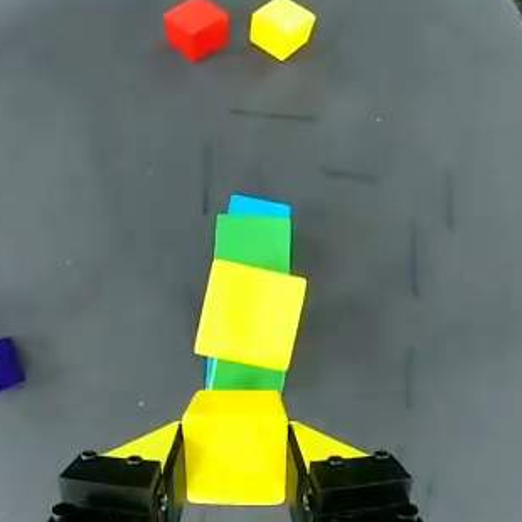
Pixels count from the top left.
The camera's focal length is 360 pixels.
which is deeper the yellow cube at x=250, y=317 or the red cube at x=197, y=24 The red cube
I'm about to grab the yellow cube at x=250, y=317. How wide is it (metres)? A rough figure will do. 0.03m
